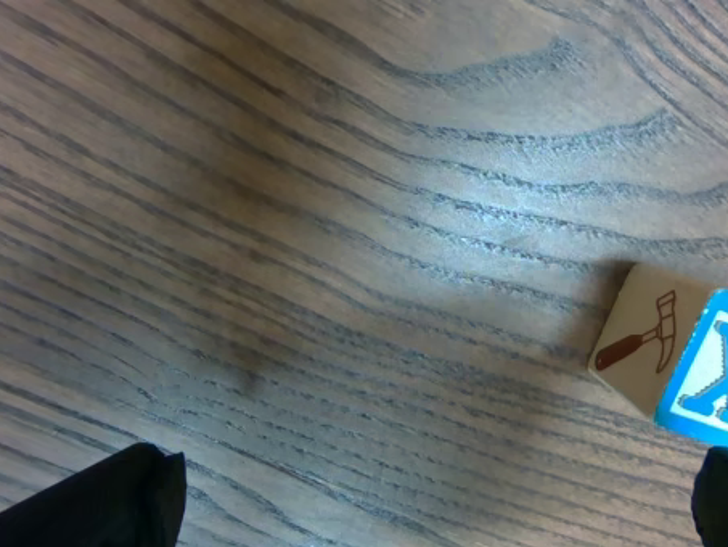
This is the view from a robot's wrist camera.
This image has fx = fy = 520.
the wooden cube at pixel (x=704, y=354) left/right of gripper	right
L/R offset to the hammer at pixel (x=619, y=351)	right: 48 mm
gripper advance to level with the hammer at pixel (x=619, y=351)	34 mm
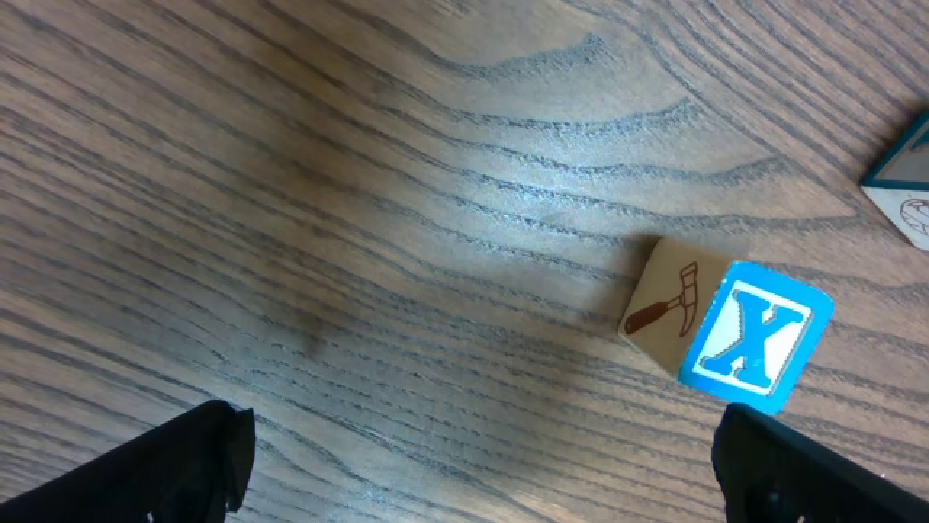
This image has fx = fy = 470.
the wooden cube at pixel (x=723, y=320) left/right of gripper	right
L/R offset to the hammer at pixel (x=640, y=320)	right: 48 mm
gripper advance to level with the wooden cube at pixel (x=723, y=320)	18 mm
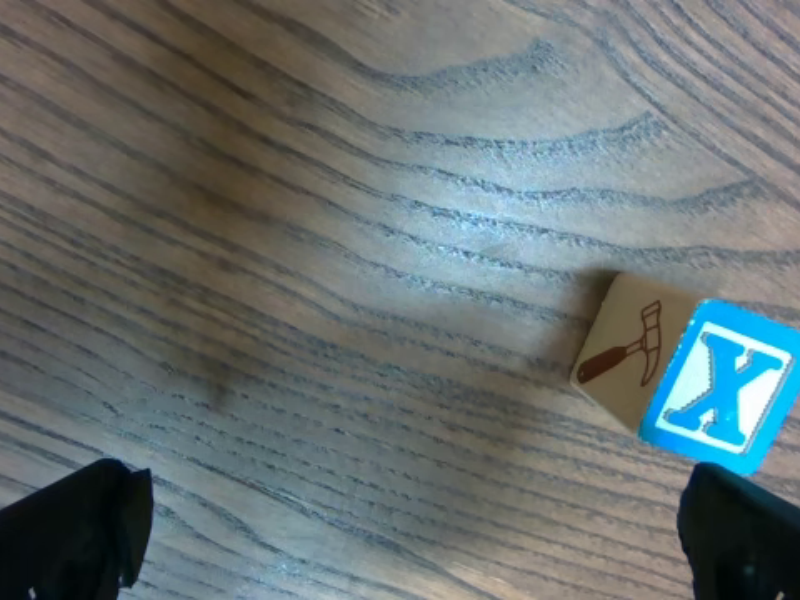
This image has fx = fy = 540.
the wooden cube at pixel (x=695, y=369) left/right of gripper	right
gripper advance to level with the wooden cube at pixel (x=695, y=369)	18 mm
